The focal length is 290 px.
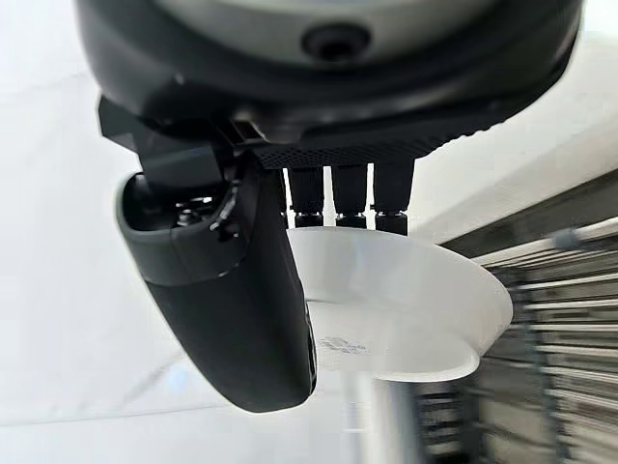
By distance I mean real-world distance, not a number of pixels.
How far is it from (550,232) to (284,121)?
0.158 m

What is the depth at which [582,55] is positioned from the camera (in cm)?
12.2

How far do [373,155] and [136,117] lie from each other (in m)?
0.053

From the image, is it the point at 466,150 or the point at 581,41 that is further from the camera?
the point at 466,150

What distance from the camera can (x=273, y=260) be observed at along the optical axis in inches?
2.43

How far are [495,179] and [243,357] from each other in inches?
6.91

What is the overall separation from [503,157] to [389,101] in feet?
0.517

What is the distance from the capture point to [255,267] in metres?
0.057

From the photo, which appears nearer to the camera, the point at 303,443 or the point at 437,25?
the point at 437,25

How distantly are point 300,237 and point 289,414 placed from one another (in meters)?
0.378

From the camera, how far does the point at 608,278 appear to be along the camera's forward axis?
16.1 cm

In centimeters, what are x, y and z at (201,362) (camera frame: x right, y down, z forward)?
(-2.6, 2.9, 7.0)

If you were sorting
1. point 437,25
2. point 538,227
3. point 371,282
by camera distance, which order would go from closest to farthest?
point 437,25 → point 371,282 → point 538,227

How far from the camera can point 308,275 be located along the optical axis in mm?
109

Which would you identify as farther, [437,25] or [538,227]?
[538,227]

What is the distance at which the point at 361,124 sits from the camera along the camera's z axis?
51 millimetres

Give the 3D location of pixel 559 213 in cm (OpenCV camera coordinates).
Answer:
(12.1, -1.4, 13.9)

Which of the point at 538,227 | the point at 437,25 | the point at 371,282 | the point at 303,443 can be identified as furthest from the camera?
the point at 303,443

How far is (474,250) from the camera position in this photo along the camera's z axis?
0.197 m

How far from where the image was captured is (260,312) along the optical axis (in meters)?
0.062

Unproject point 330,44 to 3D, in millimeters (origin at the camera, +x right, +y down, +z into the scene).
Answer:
(3, -28, 40)

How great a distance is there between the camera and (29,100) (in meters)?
0.500

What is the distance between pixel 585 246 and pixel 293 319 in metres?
0.155
